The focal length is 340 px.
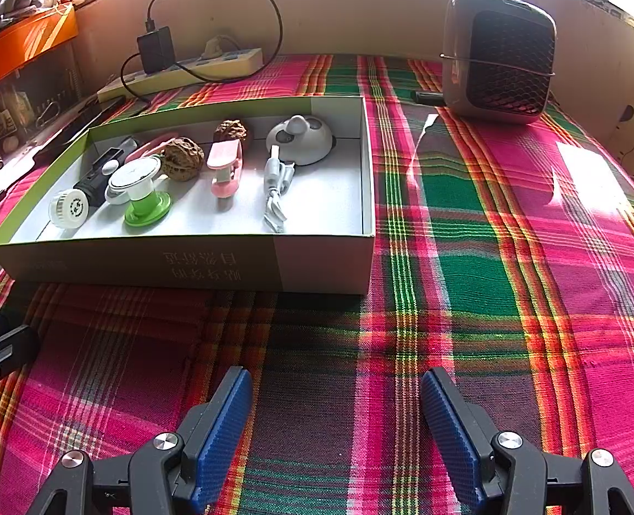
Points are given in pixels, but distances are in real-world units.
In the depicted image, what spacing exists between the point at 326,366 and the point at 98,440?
10.4 centimetres

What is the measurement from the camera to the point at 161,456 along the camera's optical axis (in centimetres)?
6.5

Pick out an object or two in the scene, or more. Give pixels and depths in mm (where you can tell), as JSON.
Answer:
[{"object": "white USB cable", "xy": [276, 184]}, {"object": "white-topped green spool", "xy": [142, 190], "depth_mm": 175}, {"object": "small heater", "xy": [498, 55], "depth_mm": 230}, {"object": "pink clip", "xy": [226, 165], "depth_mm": 183}, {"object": "shallow green-and-white cardboard box", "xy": [204, 261], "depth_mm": 137}]

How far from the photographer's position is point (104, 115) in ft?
1.152

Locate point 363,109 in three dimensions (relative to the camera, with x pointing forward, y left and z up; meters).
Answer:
(0.209, -0.030, 0.099)

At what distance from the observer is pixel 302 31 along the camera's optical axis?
452 millimetres

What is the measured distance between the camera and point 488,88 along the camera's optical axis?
0.832ft

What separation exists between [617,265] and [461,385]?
0.152 metres

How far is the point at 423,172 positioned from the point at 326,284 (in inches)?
4.83

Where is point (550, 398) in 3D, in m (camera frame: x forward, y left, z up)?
(0.107, -0.097, -0.057)

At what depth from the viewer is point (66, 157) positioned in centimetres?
21.8

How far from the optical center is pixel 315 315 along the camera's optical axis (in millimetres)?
142

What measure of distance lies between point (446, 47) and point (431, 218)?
7.76 inches

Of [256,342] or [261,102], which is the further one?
[261,102]

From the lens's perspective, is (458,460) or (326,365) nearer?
(458,460)

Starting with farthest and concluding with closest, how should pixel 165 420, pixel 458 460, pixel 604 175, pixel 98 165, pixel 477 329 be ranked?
pixel 604 175 → pixel 98 165 → pixel 477 329 → pixel 165 420 → pixel 458 460

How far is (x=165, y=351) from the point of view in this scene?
13.3 centimetres

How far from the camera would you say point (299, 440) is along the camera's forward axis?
0.107m
